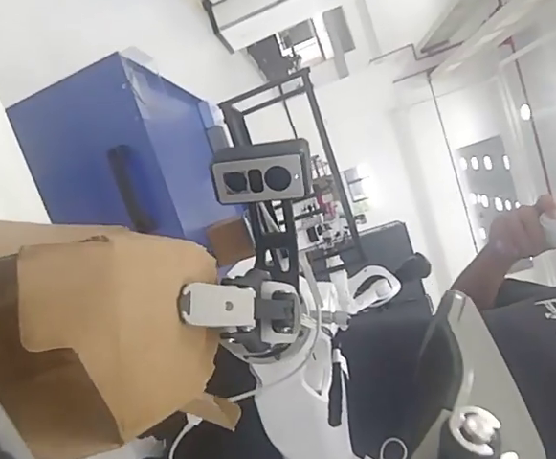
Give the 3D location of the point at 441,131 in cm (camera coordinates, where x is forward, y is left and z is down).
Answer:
(736.3, -243.8, -144.9)

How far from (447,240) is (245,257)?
685.5 cm

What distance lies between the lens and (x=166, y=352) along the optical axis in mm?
192

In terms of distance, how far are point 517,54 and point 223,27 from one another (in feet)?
13.852

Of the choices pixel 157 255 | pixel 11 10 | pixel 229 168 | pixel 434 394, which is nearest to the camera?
pixel 434 394

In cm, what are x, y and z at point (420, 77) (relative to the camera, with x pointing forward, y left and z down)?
(741.8, -213.0, -228.0)

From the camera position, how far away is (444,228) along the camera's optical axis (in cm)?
725.8

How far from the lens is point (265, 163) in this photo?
0.308 metres

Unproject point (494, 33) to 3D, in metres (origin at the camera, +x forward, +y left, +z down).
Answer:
(7.029, -3.033, -2.753)

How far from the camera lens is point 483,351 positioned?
0.106m

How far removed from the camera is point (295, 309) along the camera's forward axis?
0.873 feet

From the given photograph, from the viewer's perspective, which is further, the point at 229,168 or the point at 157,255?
the point at 229,168

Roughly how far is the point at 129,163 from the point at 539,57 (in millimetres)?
7610

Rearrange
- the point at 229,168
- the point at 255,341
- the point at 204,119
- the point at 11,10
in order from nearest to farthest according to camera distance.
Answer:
the point at 255,341 < the point at 229,168 < the point at 204,119 < the point at 11,10

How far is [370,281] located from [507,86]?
536.8cm

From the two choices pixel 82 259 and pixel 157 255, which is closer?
pixel 82 259

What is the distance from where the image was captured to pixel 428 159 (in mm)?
7369

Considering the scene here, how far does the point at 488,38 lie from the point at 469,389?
8.103 metres

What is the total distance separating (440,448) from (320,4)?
647.5 centimetres

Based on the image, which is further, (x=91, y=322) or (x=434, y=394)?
(x=91, y=322)

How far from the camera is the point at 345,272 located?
3.366m

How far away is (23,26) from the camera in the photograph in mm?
1981

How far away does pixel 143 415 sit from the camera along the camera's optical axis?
17.1 centimetres
